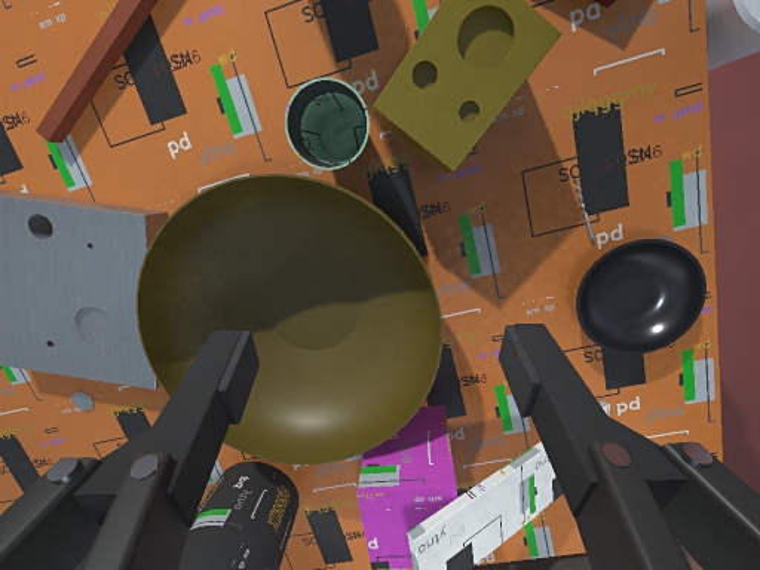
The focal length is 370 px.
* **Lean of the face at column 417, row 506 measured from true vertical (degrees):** 90
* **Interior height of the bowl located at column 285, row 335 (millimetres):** 74
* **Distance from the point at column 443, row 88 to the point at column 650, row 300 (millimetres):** 263
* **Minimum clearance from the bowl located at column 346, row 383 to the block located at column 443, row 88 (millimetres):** 50
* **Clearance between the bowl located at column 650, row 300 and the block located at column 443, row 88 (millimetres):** 141
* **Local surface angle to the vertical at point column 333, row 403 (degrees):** 53
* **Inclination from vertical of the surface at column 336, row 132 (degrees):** 90
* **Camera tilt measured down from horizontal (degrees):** 73
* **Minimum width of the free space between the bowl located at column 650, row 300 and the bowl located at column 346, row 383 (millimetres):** 121
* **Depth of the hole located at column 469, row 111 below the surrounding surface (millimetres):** 4
